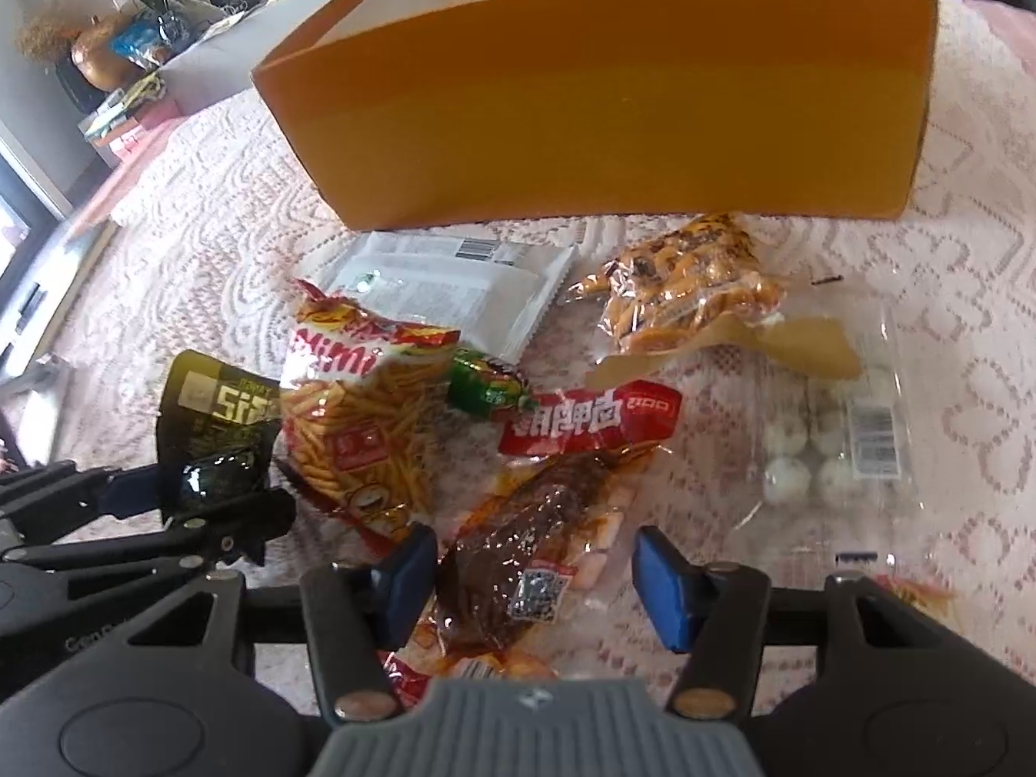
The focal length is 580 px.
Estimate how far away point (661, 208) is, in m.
0.251
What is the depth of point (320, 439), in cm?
17.1
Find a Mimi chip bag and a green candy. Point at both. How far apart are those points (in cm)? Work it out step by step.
Mimi chip bag: at (369, 424), depth ≈ 17.8 cm
Green candy: at (484, 385), depth ≈ 19.9 cm
Difference in the image plane ≈ 3.7 cm
Depth difference = 19.9 - 17.8 = 2.1 cm
Straight-line distance = √(difference in the image plane² + depth difference²) = √(3.7² + 2.1²) = 4.3 cm
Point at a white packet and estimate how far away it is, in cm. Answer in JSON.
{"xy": [454, 285], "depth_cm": 24.5}
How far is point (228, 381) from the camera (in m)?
0.206
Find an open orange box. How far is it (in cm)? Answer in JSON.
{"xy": [623, 139], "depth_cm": 22.1}
